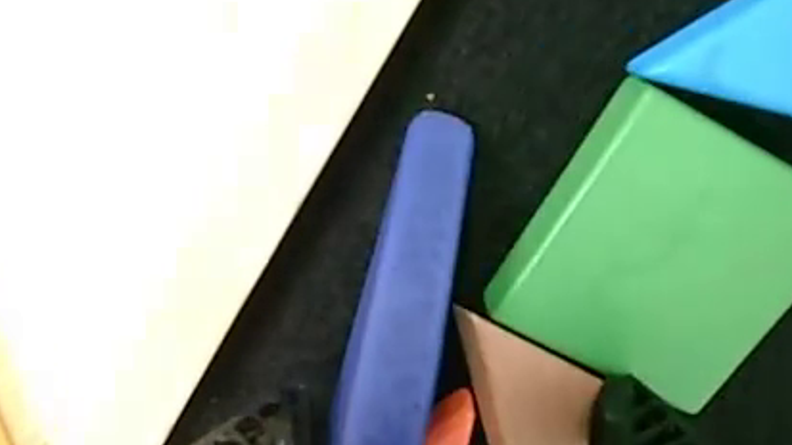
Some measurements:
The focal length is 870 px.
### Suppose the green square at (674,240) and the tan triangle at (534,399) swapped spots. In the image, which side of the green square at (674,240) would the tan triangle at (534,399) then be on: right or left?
right

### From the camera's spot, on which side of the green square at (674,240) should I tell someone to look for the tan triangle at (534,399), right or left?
left

